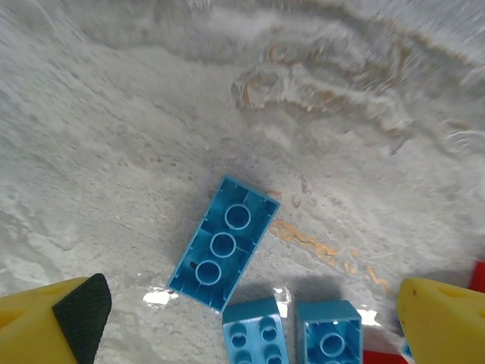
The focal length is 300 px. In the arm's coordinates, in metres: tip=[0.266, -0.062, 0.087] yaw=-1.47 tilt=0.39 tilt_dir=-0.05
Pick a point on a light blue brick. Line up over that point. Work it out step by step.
Light blue brick: pixel (223, 243)
Going straight down, the gripper lands at: (243, 242)
Gap right in the picture ≈ -0.010 m
Gap up in the picture ≈ -0.001 m
Picture right, in the arm's axes = (cos(yaw), sin(yaw)) = (cos(-1.47), sin(-1.47)) = (0.101, -0.995)
Picture up, in the arm's axes = (-sin(yaw), cos(yaw)) = (0.995, 0.101)
Move = gap right · picture right + gap up · picture up = -0.010 · (0.101, -0.995) + (-0.001) · (0.995, 0.101) = (-0.002, 0.010) m
New position = tip + move = (0.266, -0.062) + (-0.002, 0.010) = (0.264, -0.052) m
Distance to move = √((-0.002)² + 0.010²) = 0.010 m
Lined up to begin with (within 0.02 m)? 0.010 < 0.02, so yes
